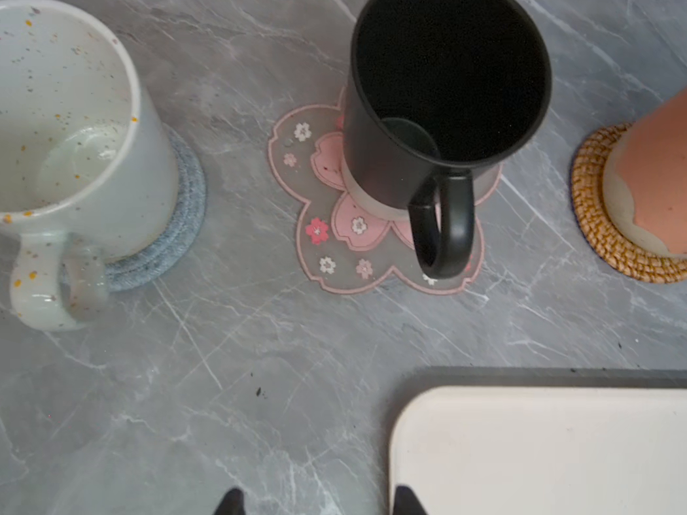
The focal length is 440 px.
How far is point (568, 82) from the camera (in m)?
0.32
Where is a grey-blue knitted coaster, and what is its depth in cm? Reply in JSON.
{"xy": [140, 268], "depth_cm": 25.6}
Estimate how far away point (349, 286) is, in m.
0.27
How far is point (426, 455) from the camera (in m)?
0.25
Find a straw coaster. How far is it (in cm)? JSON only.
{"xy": [642, 265], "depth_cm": 28.6}
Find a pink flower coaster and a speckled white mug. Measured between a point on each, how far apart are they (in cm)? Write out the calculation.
Pink flower coaster: at (354, 249), depth ~ 27.4 cm
Speckled white mug: at (31, 132), depth ~ 23.9 cm
Gap across the image ~ 18.7 cm
Depth gap = 27.4 - 23.9 = 3.5 cm
Total distance = sqrt(gap across the image**2 + depth gap**2) = sqrt(18.7**2 + 3.5**2) = 19.0 cm
